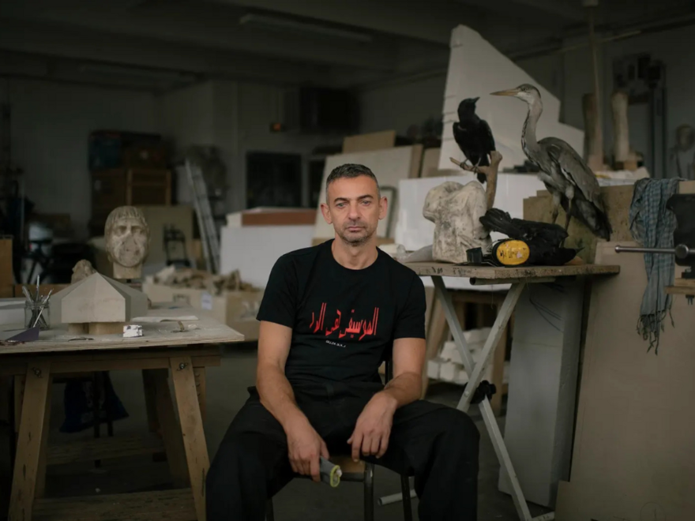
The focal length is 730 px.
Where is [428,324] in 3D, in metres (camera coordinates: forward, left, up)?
(4.66, -0.52, -0.41)

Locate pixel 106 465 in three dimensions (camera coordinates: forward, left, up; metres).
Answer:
(3.44, 1.13, -0.96)

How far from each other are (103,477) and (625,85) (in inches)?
247

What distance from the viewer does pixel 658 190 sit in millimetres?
2664

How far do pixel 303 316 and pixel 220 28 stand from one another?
7.13 meters

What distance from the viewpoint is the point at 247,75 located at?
1016cm

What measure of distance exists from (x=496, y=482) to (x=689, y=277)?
68.0 inches

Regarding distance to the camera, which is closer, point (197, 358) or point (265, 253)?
point (197, 358)

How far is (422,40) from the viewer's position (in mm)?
8719

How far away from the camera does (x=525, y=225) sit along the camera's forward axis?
266 cm

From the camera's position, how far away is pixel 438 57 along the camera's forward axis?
30.7ft

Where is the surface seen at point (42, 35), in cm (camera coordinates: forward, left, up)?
(877, 365, 270)

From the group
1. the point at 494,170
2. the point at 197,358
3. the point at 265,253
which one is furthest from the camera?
the point at 265,253

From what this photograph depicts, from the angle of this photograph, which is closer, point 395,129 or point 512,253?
point 512,253

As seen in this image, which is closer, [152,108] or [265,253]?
[265,253]

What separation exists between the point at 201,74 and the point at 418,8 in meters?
3.63

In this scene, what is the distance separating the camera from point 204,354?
244 centimetres

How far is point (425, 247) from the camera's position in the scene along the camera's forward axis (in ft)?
9.86

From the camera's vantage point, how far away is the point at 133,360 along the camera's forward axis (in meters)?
2.35

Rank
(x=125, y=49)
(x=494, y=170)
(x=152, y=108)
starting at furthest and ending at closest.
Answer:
(x=152, y=108) > (x=125, y=49) > (x=494, y=170)

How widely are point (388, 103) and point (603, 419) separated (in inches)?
322

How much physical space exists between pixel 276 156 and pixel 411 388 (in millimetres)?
9080

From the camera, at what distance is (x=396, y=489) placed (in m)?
3.16
